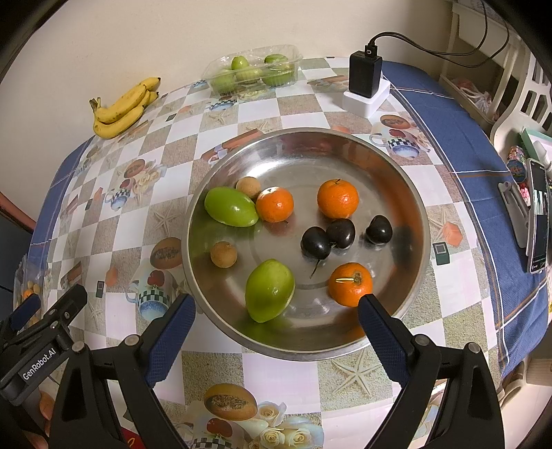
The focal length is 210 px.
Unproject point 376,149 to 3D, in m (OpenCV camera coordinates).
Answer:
(0.112, -0.097, 0.199)

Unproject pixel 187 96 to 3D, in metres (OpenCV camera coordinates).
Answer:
(-0.202, -0.325, 0.378)

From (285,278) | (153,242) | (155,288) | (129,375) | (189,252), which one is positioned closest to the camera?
(129,375)

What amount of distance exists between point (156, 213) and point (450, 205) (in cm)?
38.1

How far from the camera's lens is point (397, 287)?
6.34 inches

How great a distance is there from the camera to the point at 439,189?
0.20m

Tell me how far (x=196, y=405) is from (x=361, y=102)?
0.43 metres

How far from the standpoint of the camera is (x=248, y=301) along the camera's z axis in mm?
170

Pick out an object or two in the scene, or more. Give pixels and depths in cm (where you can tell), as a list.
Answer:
- white chair (528, 93)
- white block (360, 105): 25.1 cm
- steel bowl (310, 152): 23.5 cm
- stand (515, 217)

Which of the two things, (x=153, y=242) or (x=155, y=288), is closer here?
(x=155, y=288)

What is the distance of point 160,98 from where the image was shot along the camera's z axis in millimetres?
412

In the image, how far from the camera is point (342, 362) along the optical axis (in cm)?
15.6

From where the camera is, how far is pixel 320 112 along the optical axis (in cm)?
28.1

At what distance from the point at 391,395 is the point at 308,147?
27.7 centimetres

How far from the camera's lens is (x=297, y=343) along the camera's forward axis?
15.3cm

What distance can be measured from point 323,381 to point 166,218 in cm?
25.6

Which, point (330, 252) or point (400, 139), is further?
point (400, 139)

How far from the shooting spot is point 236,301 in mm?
188
